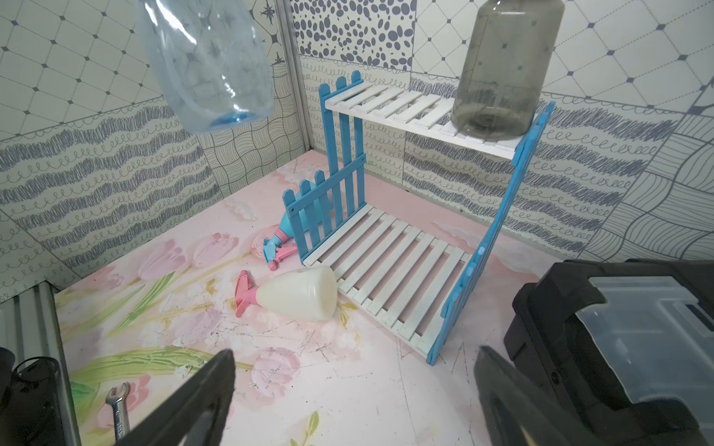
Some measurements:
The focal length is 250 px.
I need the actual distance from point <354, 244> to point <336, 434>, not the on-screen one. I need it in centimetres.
30.0
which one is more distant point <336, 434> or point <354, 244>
point <354, 244>
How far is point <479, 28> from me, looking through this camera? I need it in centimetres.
23.7
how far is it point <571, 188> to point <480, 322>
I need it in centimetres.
28.3
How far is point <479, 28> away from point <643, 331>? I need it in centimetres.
28.8
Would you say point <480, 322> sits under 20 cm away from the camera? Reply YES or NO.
NO
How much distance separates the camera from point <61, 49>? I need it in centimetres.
42.0
